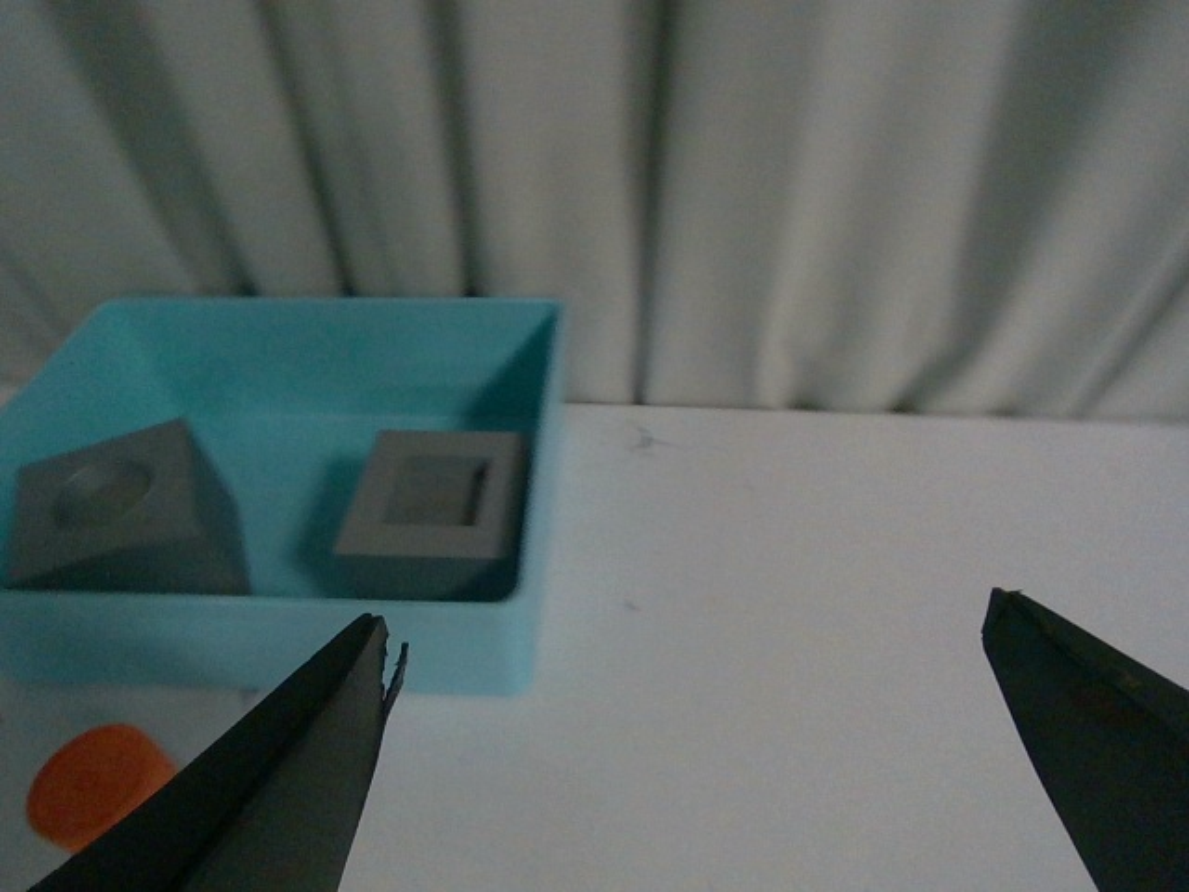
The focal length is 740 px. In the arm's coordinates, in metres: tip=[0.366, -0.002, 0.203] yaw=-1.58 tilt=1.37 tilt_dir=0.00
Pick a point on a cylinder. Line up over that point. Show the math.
Cylinder: at (99, 783)
Spot straight below the gripper: below the picture
Gap right in the picture ≈ -0.215 m
Gap up in the picture ≈ 0.069 m
Picture right, in the arm's axes = (cos(yaw), sin(yaw)) = (cos(-1.58), sin(-1.58)) = (-0.009, -1.000)
Picture up, in the arm's axes = (-sin(yaw), cos(yaw)) = (1.000, -0.009)
Move = gap right · picture right + gap up · picture up = -0.215 · (-0.009, -1.000) + 0.069 · (1.000, -0.009) = (0.071, 0.214) m
Goal = tip + move = (0.366, -0.002) + (0.071, 0.214) = (0.437, 0.212) m
Distance to move = √(0.071² + 0.214²) = 0.225 m
Already lined up (within 0.02 m)? 0.225 ≥ 0.02, so no
